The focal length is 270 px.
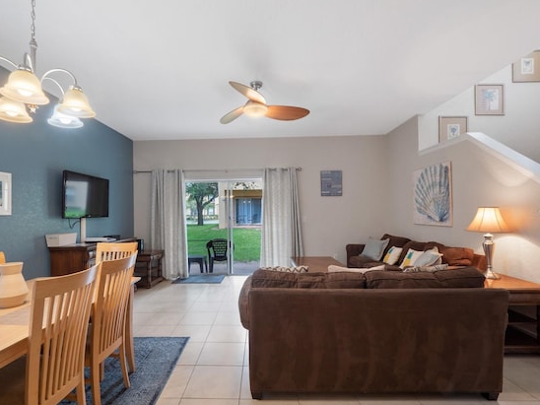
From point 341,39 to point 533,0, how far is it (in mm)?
1320

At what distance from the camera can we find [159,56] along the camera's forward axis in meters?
2.56

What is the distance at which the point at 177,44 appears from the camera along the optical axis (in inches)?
94.2

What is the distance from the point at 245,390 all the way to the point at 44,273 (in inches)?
111

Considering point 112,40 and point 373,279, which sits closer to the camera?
point 373,279

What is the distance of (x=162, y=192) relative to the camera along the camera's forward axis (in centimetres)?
539

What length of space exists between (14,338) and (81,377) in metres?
0.53

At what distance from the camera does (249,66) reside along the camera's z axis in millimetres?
2785

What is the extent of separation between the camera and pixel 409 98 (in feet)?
12.3

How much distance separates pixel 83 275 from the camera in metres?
1.32

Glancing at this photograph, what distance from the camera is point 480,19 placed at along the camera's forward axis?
225 cm

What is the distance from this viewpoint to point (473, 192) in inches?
133

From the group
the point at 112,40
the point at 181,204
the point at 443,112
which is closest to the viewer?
the point at 112,40

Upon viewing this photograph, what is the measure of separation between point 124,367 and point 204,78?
284 centimetres

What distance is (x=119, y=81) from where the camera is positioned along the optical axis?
2996 mm

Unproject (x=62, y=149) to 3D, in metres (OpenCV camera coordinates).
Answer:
(-2.74, -0.69, 3.41)

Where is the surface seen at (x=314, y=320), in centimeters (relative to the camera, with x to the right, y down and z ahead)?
(30, 81, 183)

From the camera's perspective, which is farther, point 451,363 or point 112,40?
point 112,40

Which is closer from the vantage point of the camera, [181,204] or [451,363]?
[451,363]

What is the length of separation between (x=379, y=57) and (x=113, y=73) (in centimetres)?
273

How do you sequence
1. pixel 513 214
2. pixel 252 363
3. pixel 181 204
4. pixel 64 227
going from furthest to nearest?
pixel 181 204 > pixel 64 227 > pixel 513 214 > pixel 252 363

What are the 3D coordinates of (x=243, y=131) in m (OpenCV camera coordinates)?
(-0.51, -1.32, 5.06)

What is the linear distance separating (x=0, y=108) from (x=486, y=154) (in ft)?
14.6
